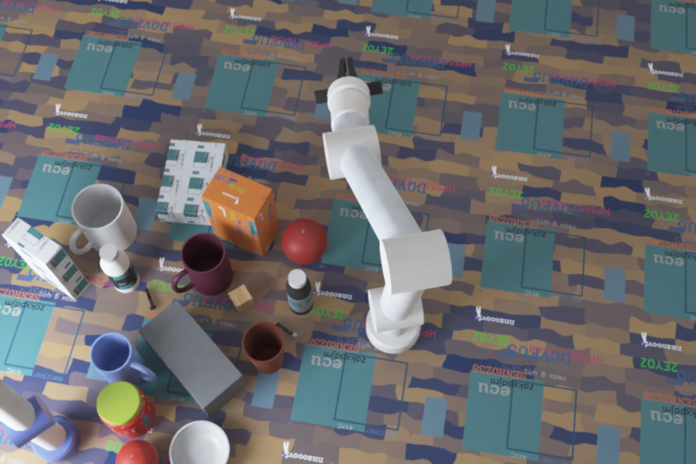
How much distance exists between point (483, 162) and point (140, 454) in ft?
2.712

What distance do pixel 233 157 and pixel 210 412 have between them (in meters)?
0.506

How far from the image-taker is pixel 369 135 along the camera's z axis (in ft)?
4.279

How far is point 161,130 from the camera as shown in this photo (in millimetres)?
1702

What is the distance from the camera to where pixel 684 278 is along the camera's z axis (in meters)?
1.561

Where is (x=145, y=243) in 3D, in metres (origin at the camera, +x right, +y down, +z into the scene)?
(-0.378, 0.021, 1.599)

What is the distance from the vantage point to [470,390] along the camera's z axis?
1.477 m

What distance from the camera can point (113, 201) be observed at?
158.5 centimetres

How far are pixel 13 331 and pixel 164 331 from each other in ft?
0.964

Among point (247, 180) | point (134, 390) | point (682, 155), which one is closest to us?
point (134, 390)

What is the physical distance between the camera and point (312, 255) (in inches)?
60.06

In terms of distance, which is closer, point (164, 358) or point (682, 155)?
point (164, 358)

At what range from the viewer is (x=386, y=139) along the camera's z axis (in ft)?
5.544

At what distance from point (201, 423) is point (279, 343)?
0.605 feet

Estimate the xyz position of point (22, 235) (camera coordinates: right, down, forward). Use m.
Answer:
(-0.540, 0.005, 1.420)

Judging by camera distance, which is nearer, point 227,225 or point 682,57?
point 227,225

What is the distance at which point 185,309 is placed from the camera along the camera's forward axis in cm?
147.2

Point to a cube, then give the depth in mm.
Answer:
(241, 298), 1517 mm
